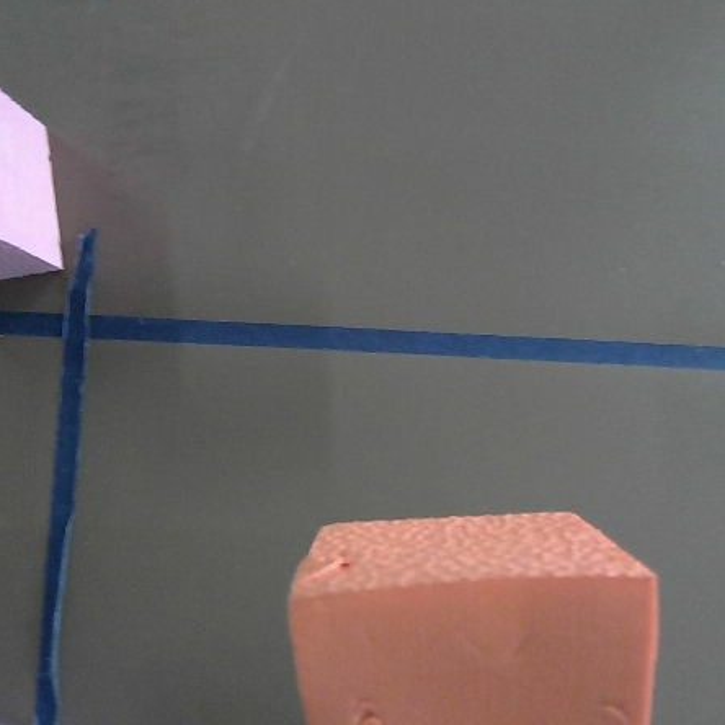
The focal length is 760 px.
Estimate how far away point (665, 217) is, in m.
0.323
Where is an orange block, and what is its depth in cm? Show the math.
Pixel: (482, 619)
Edges: (289, 618), (657, 618)
Size in pixels = 657 - 289 = 368 px
Real size ≈ 5.6 cm
Depth = focal length · real size / size in pixels = 760 · 5.6 / 368 = 11.6 cm
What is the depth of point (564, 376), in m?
0.314
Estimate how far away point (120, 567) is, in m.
0.300
